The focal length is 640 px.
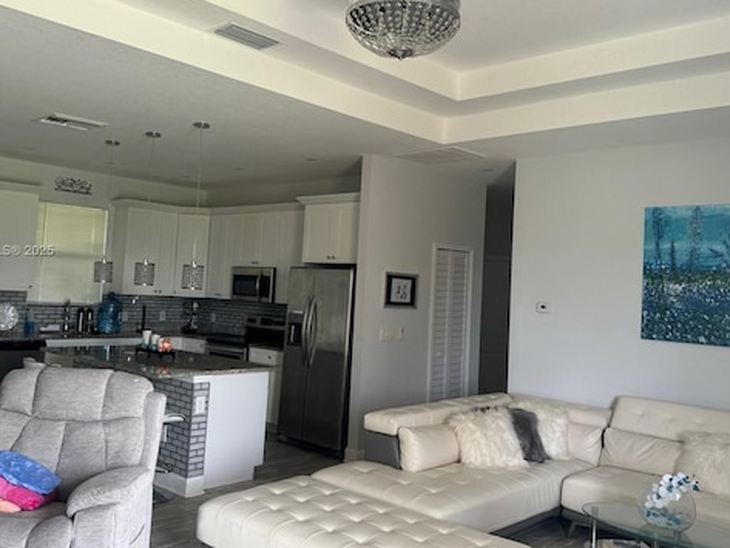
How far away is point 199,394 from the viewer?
4.58 meters

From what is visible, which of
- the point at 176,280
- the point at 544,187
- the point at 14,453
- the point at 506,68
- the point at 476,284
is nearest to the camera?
the point at 14,453

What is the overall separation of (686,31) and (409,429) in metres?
2.87

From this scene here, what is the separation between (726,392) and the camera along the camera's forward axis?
4.60 meters

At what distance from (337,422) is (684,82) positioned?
3.84 m

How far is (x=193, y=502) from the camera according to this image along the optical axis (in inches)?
175

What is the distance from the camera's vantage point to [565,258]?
5.50 metres

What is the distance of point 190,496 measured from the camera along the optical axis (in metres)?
4.55

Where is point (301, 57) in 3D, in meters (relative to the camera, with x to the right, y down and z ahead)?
(-0.39, -1.33, 3.92)

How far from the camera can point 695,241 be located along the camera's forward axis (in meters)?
4.77

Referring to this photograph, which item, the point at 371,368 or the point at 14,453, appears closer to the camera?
the point at 14,453

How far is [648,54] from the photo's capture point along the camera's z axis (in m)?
3.81

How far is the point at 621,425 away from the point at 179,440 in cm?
318

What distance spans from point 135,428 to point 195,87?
2.08 m

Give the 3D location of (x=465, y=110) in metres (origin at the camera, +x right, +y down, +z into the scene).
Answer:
(0.78, -1.27, 4.97)

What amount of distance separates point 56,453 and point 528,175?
4.30 meters

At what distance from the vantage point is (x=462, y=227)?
21.8ft

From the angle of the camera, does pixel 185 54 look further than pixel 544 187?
No

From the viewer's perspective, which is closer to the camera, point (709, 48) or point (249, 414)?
point (709, 48)

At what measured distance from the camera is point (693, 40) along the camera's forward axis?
3660mm

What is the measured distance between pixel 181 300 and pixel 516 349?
4875 mm

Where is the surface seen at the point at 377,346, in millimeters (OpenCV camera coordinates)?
(108, 648, 5808)

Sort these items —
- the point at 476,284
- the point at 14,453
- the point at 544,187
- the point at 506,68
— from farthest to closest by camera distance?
the point at 476,284 > the point at 544,187 > the point at 506,68 > the point at 14,453
